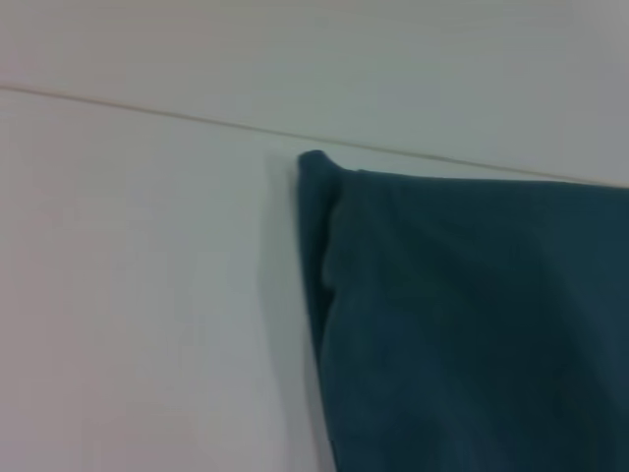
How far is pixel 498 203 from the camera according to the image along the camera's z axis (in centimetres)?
29.6

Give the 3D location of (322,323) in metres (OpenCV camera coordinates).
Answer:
(0.006, 0.032, 0.228)

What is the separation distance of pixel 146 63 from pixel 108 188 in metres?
0.084

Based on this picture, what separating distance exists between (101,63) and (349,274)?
0.509 ft

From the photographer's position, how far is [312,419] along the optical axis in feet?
0.669

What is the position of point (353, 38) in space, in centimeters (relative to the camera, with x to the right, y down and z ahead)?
(2.7, -11.9, 35.6)

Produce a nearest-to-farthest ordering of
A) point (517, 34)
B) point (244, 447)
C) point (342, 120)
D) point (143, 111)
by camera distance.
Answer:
point (244, 447) < point (143, 111) < point (342, 120) < point (517, 34)

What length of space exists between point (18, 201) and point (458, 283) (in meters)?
0.178

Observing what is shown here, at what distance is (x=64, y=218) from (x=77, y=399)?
7.2 centimetres

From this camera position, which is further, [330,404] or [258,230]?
[258,230]

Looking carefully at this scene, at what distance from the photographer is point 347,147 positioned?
0.968 feet

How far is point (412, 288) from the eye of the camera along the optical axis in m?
0.247

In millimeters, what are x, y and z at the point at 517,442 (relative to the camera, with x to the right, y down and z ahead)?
(76, 74, 221)

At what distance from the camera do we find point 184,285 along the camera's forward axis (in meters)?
0.222

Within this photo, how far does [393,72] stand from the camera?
34.7 cm

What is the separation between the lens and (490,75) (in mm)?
375

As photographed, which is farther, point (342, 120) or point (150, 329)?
point (342, 120)

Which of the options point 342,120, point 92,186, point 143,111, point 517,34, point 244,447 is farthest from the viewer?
point 517,34

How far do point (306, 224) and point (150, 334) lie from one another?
0.082 meters

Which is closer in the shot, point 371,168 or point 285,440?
point 285,440

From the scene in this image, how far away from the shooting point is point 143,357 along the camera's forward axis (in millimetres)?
200

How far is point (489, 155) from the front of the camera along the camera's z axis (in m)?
0.324

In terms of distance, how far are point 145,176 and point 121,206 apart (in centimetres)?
1.9
